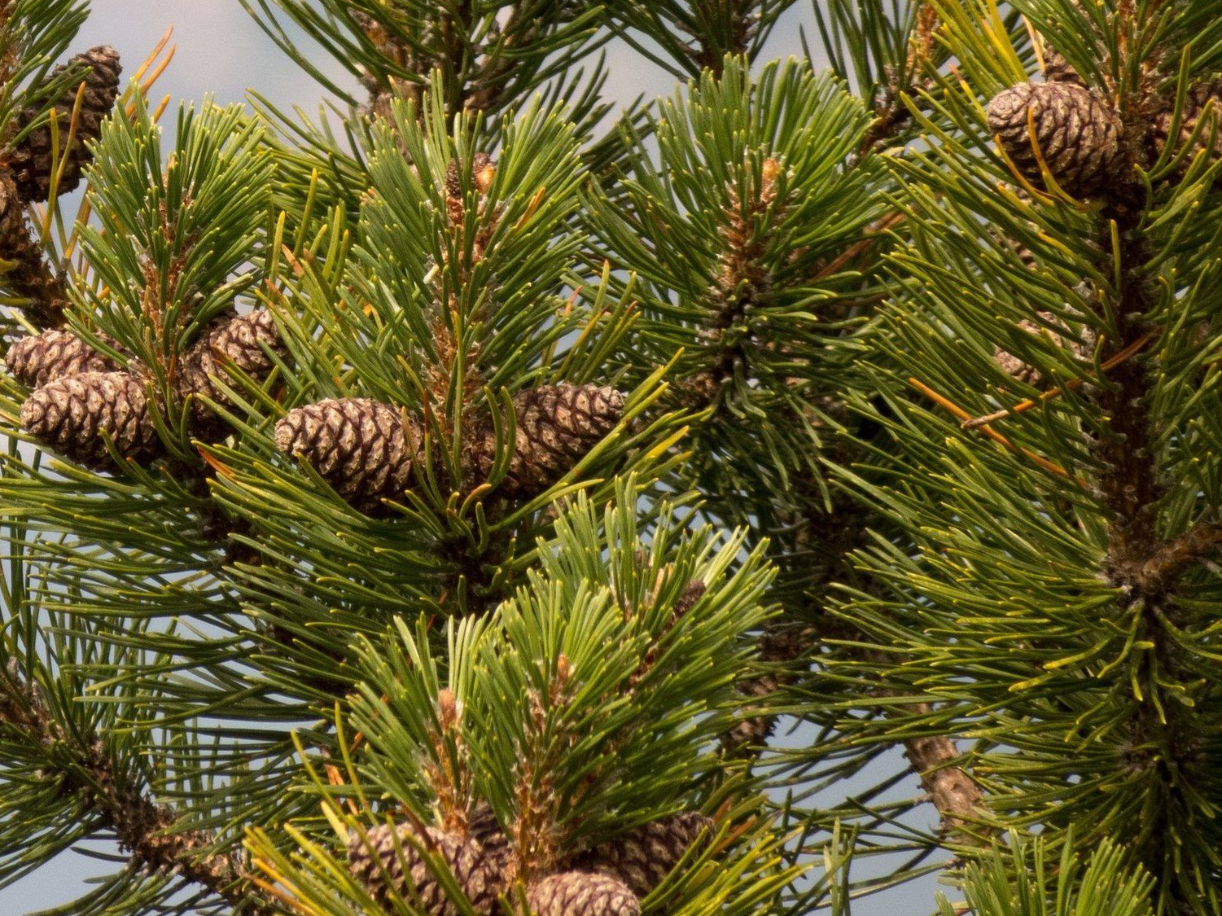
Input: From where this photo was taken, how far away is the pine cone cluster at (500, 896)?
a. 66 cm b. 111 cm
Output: a. 66 cm
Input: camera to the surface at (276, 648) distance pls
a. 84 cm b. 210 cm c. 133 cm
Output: a. 84 cm
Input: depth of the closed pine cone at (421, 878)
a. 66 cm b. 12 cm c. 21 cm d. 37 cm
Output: a. 66 cm
